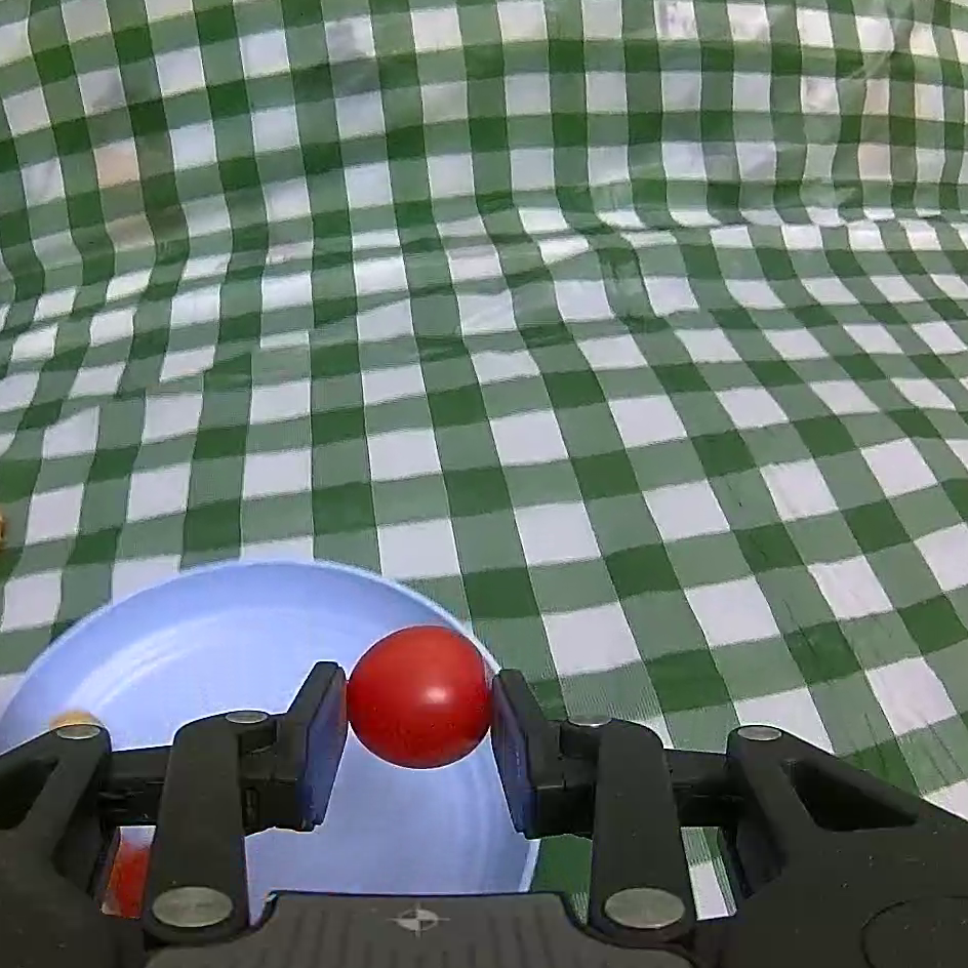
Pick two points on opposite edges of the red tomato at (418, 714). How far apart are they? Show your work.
True span ~ 2.7 cm
Endpoints: (415, 627), (421, 768)
Span in the image = sqrt((421 - 415)**2 + (768 - 627)**2) = 141 px
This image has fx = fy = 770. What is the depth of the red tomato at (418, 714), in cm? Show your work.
Depth = focal length * true span / span in the image = 770 * 2.7 / 141 = 14.7 cm
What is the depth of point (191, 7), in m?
0.442
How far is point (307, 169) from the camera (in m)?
0.522
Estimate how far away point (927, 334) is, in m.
0.423
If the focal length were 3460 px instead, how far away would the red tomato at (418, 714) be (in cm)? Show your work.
Depth = focal length * true span / span in the image = 3460 * 2.7 / 141 = 66.3 cm
